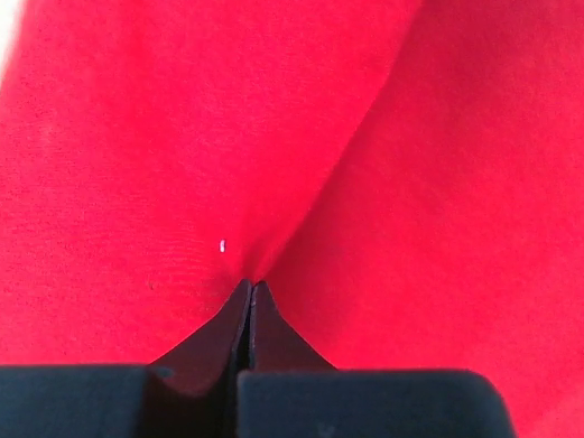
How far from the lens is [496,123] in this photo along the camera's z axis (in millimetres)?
150

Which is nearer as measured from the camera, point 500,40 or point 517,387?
point 500,40

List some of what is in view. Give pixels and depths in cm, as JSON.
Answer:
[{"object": "red t-shirt", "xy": [168, 129], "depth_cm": 14.5}]

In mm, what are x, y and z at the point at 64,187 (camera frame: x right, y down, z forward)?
(-78, -11, 147)

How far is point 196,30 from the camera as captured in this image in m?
0.140

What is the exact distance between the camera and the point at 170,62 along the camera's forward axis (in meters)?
0.141

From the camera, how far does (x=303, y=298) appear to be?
161 millimetres

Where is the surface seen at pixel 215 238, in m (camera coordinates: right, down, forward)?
(-0.027, 0.007, 0.154)

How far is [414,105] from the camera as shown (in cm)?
14.9

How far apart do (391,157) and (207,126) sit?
0.206ft

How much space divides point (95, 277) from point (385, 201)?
4.20 inches

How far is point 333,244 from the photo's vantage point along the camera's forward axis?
0.157 metres

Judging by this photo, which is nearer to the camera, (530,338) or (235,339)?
(235,339)

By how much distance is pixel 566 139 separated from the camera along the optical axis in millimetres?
152

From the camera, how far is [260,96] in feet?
0.474

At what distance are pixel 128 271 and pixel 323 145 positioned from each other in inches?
3.23

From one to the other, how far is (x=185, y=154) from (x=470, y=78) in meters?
0.097
